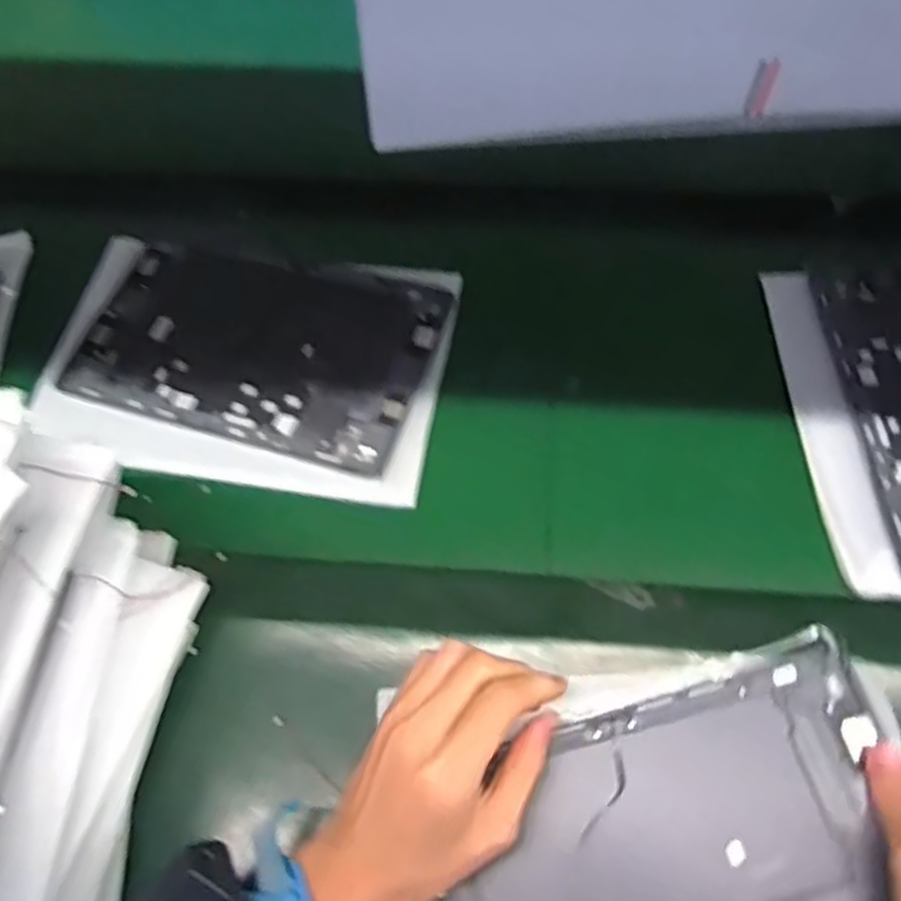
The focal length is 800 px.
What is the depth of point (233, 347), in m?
0.583
